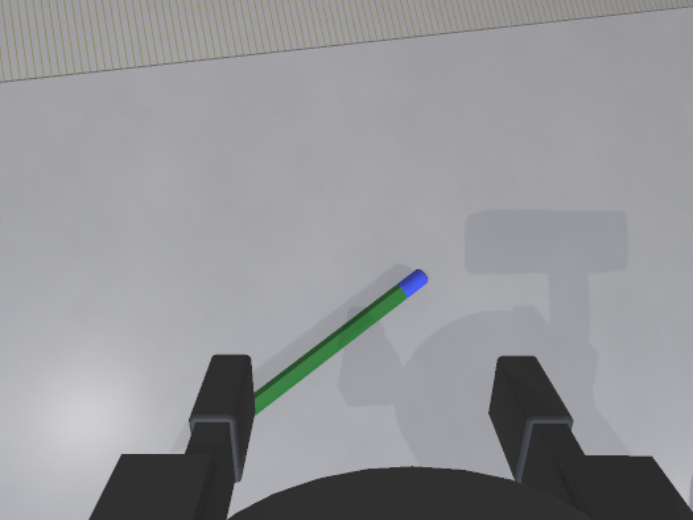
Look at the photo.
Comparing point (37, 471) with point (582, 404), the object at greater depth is point (582, 404).
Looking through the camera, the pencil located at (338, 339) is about 25.5 cm away.
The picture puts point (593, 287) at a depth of 29.0 cm.
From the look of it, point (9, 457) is 23.1 cm from the camera.
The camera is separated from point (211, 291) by 25.8 cm.
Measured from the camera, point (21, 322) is 24.1 cm away.
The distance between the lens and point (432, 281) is 27.6 cm.
